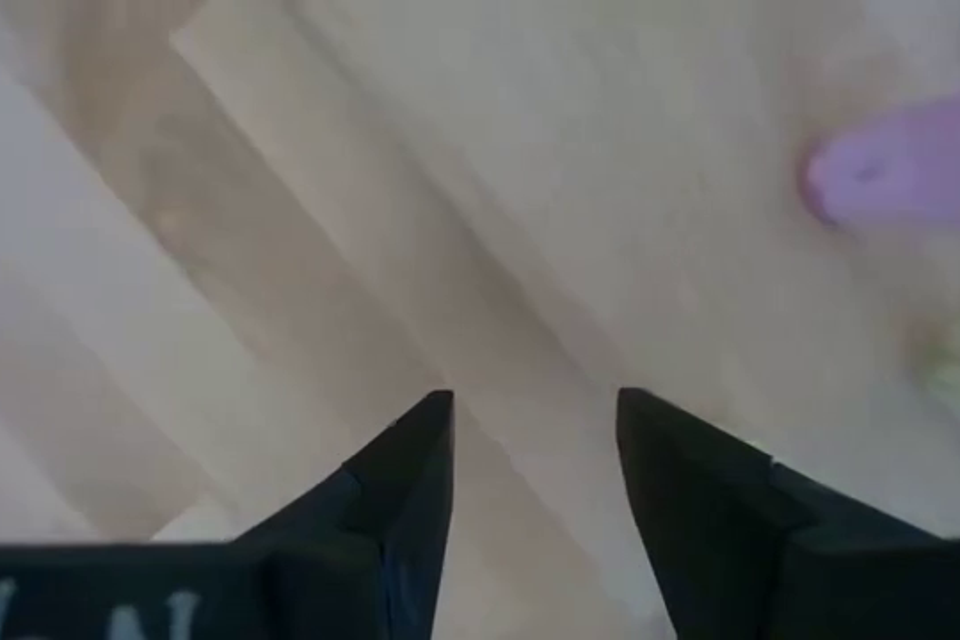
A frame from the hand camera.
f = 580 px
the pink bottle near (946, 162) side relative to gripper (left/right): right
